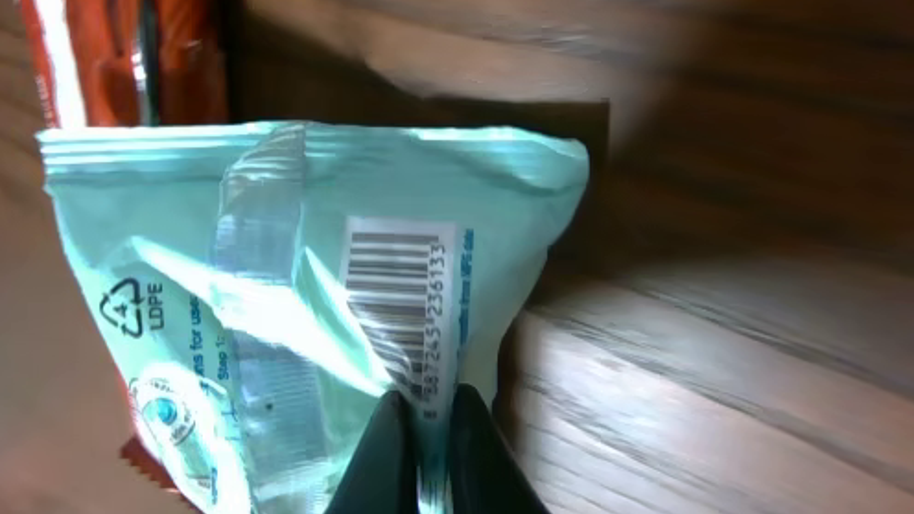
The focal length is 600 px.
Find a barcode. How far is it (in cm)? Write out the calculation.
Position in the image: (397, 271)
Endpoints: (392, 378), (400, 222)
Apparent size = sqrt((400 - 392)**2 + (378 - 222)**2) = 156 px
Actual size ~ 2.2 cm
Distance = focal length * actual size / apparent size = 600 * 2.2 / 156 = 8.5 cm
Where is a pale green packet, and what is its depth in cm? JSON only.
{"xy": [306, 258], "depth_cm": 8.5}
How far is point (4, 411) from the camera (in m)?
0.285
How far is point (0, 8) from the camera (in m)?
0.144
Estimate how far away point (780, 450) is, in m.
0.096
